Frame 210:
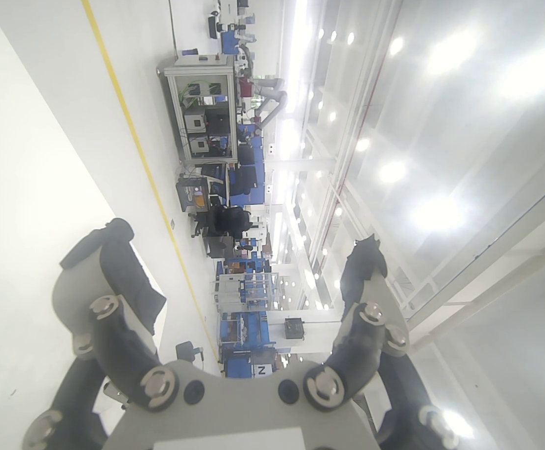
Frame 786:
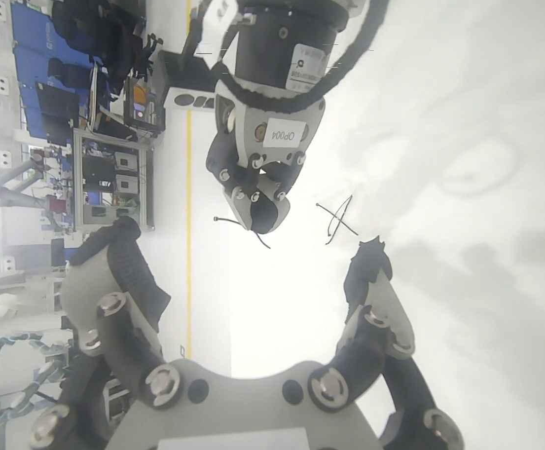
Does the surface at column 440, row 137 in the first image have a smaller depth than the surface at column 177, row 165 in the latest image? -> no
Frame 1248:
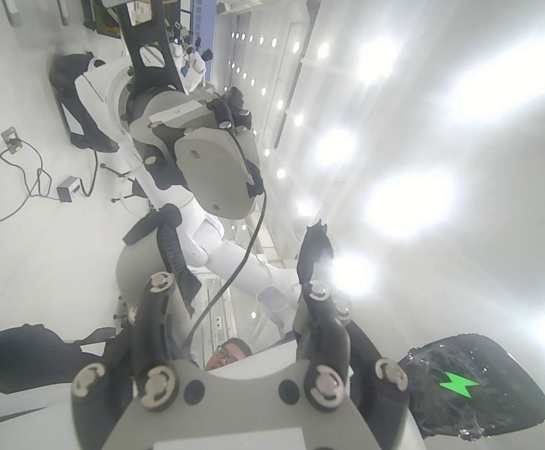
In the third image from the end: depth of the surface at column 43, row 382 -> approximately 0.31 meters
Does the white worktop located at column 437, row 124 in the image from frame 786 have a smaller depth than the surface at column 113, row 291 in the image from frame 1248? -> yes
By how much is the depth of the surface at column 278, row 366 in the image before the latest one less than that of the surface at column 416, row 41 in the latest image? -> 4.13 meters
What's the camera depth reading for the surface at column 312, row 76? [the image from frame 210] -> approximately 7.22 meters
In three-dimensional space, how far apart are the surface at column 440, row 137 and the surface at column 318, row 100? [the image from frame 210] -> approximately 4.08 meters
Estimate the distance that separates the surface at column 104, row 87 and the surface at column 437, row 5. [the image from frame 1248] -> approximately 6.32 meters
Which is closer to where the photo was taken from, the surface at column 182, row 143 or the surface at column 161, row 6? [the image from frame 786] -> the surface at column 182, row 143
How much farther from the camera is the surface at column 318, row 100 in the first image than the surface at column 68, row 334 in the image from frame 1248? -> 5.82 meters
